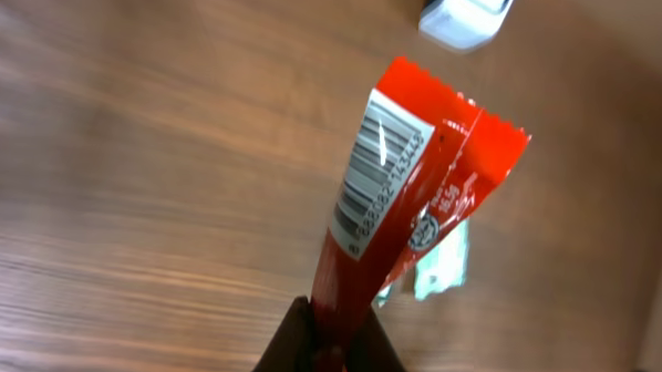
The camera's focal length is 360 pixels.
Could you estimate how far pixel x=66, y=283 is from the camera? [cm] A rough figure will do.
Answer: It's about 32 cm away.
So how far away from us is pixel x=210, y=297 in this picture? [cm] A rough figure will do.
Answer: It's 38 cm away.
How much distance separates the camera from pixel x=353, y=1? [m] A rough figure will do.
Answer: Somewhere near 0.41 m.
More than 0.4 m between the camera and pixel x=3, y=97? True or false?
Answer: False
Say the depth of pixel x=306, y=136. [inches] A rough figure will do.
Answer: Pixel x=306, y=136 sits about 16 in away.
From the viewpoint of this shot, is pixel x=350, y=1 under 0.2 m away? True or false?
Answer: False
